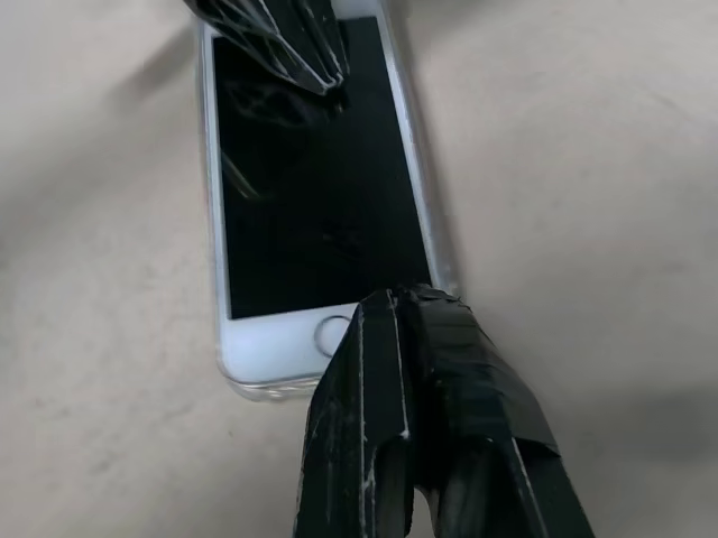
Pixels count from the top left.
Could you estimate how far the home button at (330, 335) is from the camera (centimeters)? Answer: 9.8 centimeters
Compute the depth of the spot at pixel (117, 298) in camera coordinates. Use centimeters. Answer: 11.7 centimeters
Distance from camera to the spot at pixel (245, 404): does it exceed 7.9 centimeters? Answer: yes
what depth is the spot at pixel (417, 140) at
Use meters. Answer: 0.113 meters
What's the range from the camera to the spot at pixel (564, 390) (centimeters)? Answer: 9.4 centimeters
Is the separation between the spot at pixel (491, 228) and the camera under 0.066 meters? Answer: no
